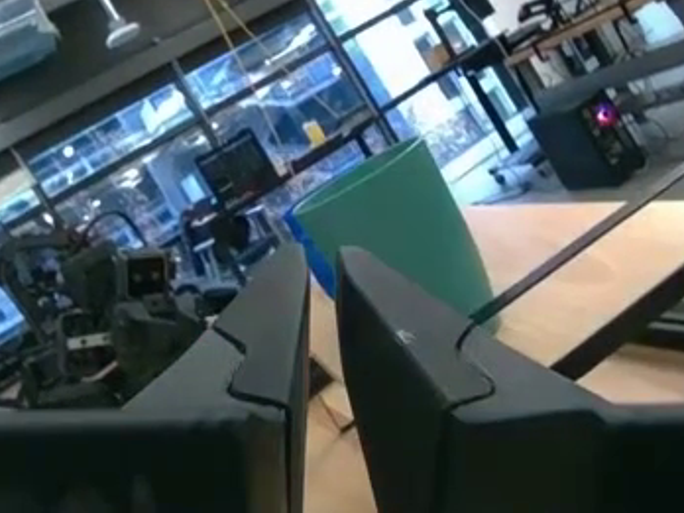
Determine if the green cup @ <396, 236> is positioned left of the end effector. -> no
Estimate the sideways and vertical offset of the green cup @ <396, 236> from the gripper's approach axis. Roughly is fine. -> 2 inches right, then 3 inches down.
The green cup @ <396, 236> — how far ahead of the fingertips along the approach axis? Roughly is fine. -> About 7 inches.
